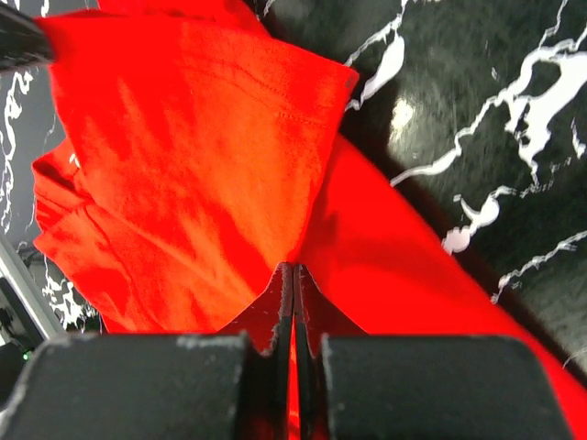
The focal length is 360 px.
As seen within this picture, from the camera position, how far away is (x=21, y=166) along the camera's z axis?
1.068 feet

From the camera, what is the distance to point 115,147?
20.3cm

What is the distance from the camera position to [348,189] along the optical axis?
5.80 inches

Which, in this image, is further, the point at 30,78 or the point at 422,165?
the point at 30,78

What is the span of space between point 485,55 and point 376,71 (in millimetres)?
40

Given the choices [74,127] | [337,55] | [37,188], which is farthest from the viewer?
[37,188]

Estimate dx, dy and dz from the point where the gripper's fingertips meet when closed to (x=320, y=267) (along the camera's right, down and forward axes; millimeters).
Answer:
(12, 0, 14)

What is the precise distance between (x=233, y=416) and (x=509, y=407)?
24 mm

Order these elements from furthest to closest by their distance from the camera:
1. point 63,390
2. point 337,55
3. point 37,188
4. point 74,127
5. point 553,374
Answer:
1. point 37,188
2. point 74,127
3. point 337,55
4. point 553,374
5. point 63,390

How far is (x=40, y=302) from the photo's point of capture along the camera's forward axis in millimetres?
365

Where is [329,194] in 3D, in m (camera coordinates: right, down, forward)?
(0.014, -0.012, 0.152)

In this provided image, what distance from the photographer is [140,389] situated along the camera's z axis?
3.1cm

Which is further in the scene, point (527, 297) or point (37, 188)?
point (37, 188)

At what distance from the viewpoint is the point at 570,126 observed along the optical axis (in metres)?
0.117

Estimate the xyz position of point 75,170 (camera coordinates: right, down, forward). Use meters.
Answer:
(-0.169, -0.040, 0.271)

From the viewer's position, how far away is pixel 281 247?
0.546ft

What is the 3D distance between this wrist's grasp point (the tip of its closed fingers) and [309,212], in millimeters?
26

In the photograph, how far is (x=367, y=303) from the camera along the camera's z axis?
0.156 meters

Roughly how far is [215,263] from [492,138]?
0.460 feet

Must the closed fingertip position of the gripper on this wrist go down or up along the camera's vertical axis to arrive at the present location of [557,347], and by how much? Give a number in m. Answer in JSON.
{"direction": "down", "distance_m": 0.027}

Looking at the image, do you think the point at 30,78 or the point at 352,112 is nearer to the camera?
the point at 352,112

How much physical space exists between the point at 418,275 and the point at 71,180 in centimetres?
26.5

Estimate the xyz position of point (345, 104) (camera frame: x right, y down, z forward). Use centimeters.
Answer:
(1.8, -4.6, 13.7)

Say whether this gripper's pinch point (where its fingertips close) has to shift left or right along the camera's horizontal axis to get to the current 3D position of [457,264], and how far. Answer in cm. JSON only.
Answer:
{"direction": "right", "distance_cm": 6.3}

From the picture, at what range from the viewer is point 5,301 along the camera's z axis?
386mm

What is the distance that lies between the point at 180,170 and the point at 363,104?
10.2 centimetres

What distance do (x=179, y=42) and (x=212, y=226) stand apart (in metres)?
0.090
